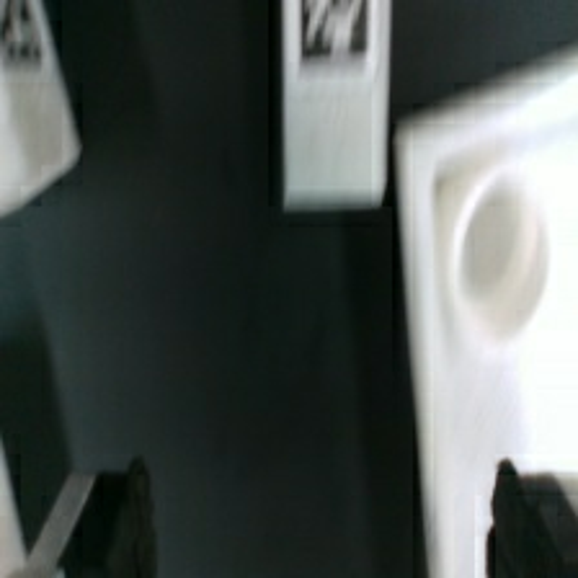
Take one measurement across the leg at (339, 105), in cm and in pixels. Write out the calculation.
Real size ≈ 3.2 cm
Edges: (282, 105), (388, 105)
Size in the image = 388 - 282 = 106 px
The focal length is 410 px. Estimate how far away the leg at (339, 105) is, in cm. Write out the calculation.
Depth = focal length · real size / size in the image = 410 · 3.2 / 106 = 12.4 cm
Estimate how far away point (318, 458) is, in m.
0.172
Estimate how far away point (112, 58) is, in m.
0.157
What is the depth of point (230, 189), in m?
0.160
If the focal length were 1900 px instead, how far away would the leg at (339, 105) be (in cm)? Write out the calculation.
Depth = focal length · real size / size in the image = 1900 · 3.2 / 106 = 57.4 cm
